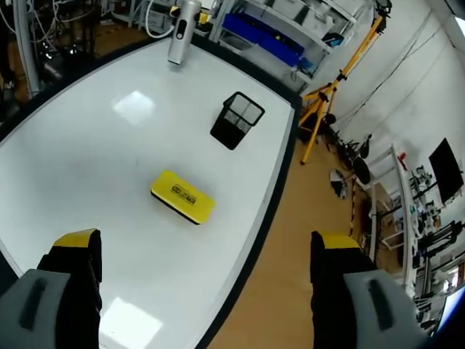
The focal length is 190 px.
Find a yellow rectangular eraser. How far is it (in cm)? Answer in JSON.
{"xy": [180, 196], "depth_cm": 30.7}
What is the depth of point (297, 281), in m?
1.027
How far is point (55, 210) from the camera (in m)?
0.240
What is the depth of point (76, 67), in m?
1.055
